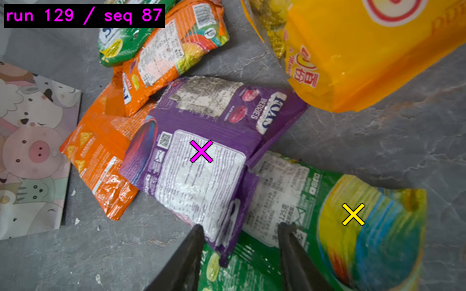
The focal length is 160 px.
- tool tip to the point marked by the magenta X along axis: 0.042 m.
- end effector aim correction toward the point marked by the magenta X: Left 0.026 m / up 0.027 m.
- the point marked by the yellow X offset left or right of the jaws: Right 0.066 m.
